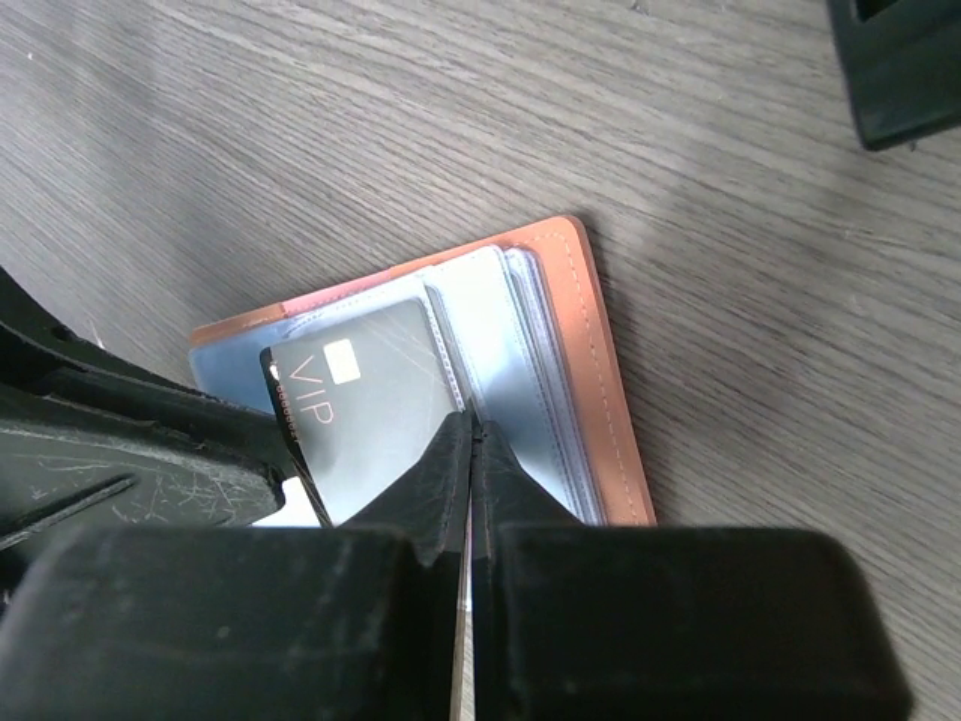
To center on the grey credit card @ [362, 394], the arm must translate left.
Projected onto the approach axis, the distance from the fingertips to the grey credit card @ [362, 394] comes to 0.6 inches.
